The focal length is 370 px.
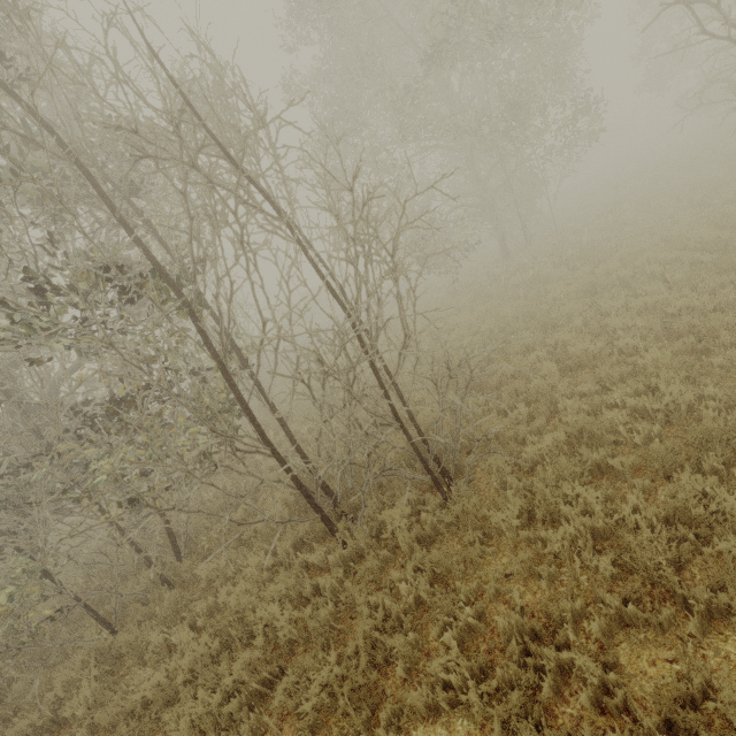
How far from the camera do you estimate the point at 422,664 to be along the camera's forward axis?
417 centimetres

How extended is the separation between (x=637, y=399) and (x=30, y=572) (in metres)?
9.60

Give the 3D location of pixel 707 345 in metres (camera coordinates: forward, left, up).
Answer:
(6.28, -5.80, 0.38)

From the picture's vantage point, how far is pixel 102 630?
6.88m

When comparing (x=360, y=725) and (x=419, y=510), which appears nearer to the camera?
(x=360, y=725)

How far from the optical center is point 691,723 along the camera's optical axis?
270 cm

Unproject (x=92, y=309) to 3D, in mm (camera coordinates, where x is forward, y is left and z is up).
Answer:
(3717, 2782, 587)

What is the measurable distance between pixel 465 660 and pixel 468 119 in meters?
14.7

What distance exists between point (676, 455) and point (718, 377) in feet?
6.55

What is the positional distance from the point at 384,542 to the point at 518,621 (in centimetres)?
264

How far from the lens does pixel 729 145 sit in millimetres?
17250

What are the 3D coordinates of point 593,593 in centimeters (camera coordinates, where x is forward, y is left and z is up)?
(380, -233, -233)

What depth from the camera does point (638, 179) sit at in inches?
759

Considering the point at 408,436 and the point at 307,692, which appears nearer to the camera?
the point at 307,692

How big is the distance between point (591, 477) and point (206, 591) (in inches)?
283

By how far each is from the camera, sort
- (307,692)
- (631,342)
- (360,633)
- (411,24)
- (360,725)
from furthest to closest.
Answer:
1. (411,24)
2. (631,342)
3. (360,633)
4. (307,692)
5. (360,725)

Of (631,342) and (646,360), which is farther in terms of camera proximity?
(631,342)

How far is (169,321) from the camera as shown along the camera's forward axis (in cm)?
481

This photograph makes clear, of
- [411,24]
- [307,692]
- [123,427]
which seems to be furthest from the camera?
[411,24]

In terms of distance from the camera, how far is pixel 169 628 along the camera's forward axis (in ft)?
20.5

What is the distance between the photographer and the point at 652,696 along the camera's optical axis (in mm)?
3100

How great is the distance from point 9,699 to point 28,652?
0.93m

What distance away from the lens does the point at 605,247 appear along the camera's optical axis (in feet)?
43.0
